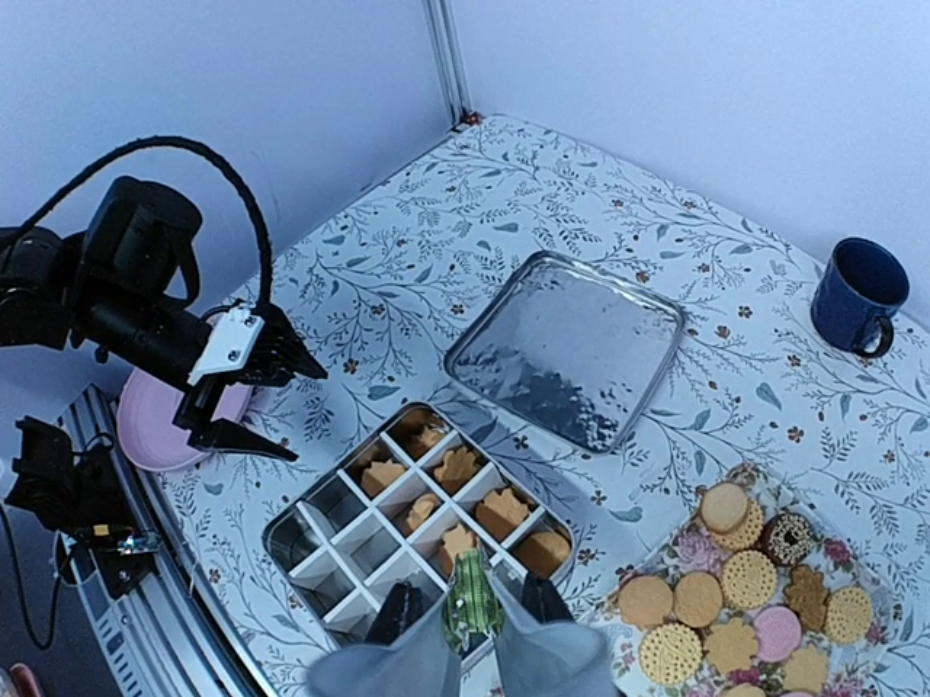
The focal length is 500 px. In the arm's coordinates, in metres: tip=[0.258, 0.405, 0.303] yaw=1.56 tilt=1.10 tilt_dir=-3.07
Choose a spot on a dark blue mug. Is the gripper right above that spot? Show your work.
Dark blue mug: pixel (858, 299)
Spot straight below the gripper: (538, 645)
Offset right in the image ≈ 0.324 m
Offset up in the image ≈ 0.225 m
Image right, in the arm's axes = (cos(yaw), sin(yaw)) = (cos(1.56), sin(1.56)) = (0.011, 1.000)
Image up, in the arm's axes = (-sin(yaw), cos(yaw)) = (-1.000, 0.011)
Move = offset right × image right + offset up × image up = 0.324 × (0.011, 1.000) + 0.225 × (-1.000, 0.011) = (-0.221, 0.326) m
Target = tip + move = (0.258, 0.405) + (-0.221, 0.326) = (0.037, 0.731) m
Distance to move = √((-0.221)² + 0.326²) = 0.394 m
Lined up (within 0.02 m)? 0.394 ≥ 0.02, so no
